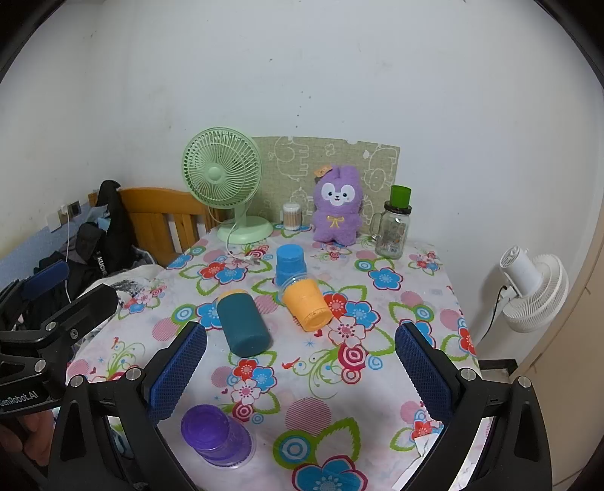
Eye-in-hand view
Question: Quick one: depth of the purple cup at pixel (215, 436) in centimeters?
Answer: 15.9

Question: I'd like to know the distance between the teal cup at pixel (243, 325) and the purple cup at pixel (215, 436). I need it in centimeters.
Answer: 17.8

Question: Are the camera and the point at (341, 431) separated by more than 40 cm? True or false?
Answer: false

Question: I wonder if the teal cup at pixel (243, 325) is further away from the camera than the blue cup at pixel (289, 262). True or false?
Answer: false

Question: Find the distance between the point at (247, 345) and the camera. I need it in centimeters.
Answer: 31.5

